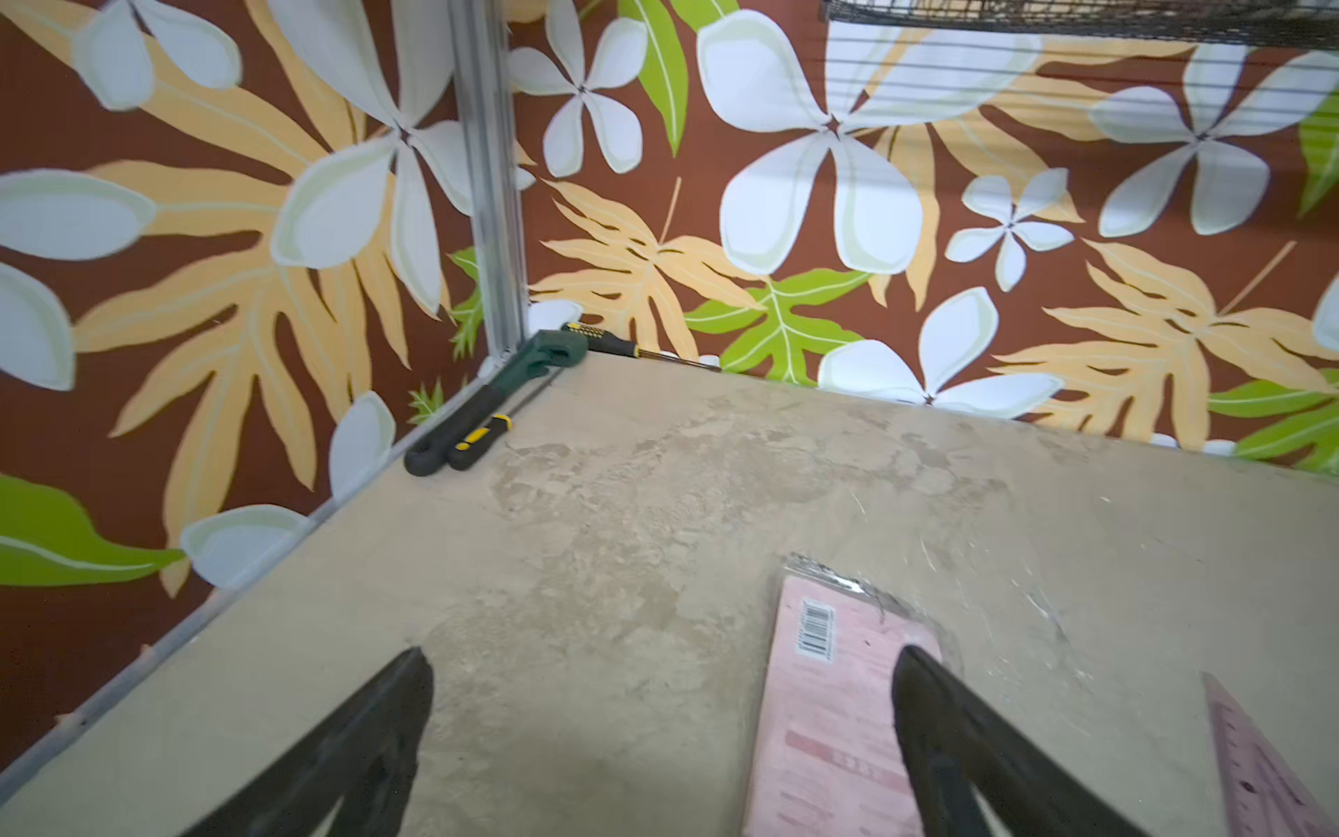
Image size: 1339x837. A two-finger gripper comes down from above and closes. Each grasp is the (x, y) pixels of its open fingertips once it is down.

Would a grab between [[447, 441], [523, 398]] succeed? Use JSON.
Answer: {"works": false, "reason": "too_narrow"}

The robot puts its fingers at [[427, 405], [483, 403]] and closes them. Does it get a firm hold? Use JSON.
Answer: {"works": false, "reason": "finger_hits_object"}

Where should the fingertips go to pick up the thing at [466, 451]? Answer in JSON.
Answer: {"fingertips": [[467, 390], [534, 401]]}

